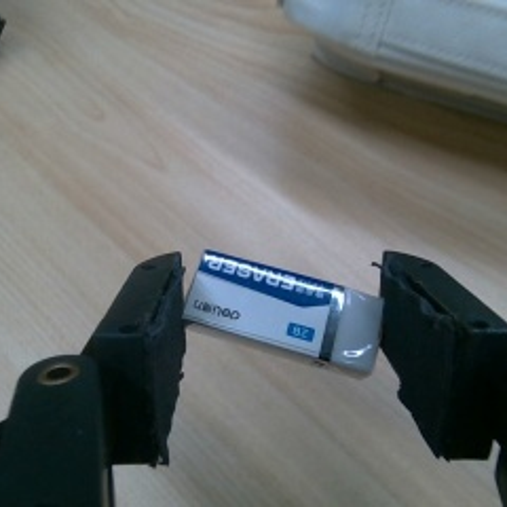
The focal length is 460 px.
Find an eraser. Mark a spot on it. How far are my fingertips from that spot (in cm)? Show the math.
Where the fingertips would meet: pixel (280, 280), depth: about 11.2 cm
Eraser: pixel (298, 313), depth: about 9.4 cm
Ahead = object depth - fingertip depth = 9.4 - 11.2 = -1.8 cm
Right of the fingertips: about 0.2 cm
Down from the fingertips: about 0.6 cm
Straight-line distance = sqrt(ahead^2 + right^2 + down^2) = sqrt((-1.8)^2 + 0.2^2 + 0.6^2) = 1.9 cm
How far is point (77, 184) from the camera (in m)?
0.21
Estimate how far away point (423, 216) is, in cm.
20.1
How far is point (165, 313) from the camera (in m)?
0.08
